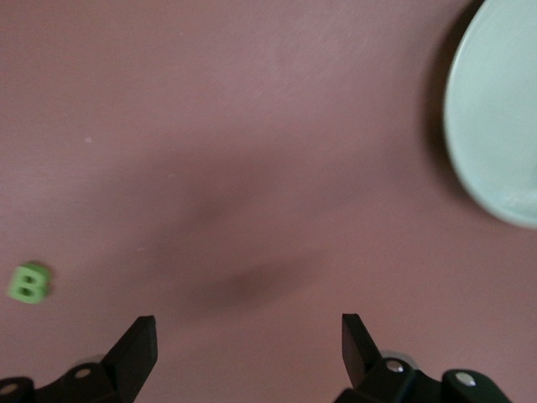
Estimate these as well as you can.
(1) As pictured, are the gripper fingers to the right or the left of the green N-shaped letter?
Solution: Right.
(2) On screen, is the green N-shaped letter positioned down or up compared with the mint green plate at (491, 92)?
Solution: Down.
(3) If the gripper wants to steer clear of the mint green plate at (491, 92), which way should it move laterally?
Solution: Left.
(4) With a forward move of 20 cm, do the fingertips end up short of where they'd be level with the mint green plate at (491, 92)? (yes/no)
Solution: No.
